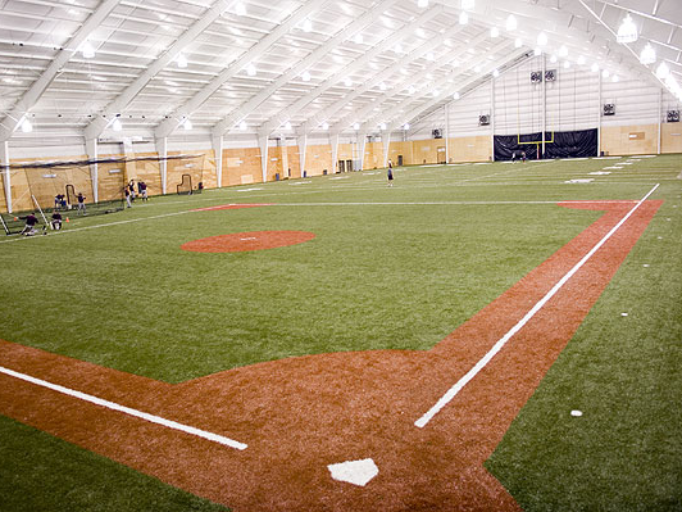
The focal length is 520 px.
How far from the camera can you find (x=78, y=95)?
1265 inches

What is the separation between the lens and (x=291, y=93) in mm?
43871

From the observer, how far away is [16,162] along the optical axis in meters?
32.8

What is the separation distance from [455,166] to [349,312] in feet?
172

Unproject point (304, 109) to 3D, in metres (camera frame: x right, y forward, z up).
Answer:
(-3.51, 49.80, 14.01)

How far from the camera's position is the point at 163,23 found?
89.4ft

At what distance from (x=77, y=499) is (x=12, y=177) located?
113ft

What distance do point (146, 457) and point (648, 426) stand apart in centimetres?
430

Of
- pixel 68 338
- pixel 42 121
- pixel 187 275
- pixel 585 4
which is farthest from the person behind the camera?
pixel 42 121

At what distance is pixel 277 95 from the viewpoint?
43621 mm

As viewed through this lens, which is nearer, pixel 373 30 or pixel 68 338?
pixel 68 338

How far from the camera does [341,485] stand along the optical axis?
12.9 feet

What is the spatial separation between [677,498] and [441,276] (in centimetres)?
649

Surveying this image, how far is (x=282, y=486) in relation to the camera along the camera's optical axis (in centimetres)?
397

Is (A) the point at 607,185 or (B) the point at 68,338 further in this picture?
(A) the point at 607,185

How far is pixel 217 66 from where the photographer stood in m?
34.0

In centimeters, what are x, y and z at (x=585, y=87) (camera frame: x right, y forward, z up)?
(2656, 5737, 1828)

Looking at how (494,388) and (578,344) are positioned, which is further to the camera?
(578,344)

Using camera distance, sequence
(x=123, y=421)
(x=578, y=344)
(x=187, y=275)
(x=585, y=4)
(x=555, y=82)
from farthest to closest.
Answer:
(x=555, y=82) → (x=585, y=4) → (x=187, y=275) → (x=578, y=344) → (x=123, y=421)

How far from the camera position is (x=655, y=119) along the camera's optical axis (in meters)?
55.3

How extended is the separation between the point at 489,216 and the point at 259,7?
765 inches

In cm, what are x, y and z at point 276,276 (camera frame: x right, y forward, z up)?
(-133, 1063, -42)

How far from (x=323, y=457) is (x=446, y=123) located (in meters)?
67.5
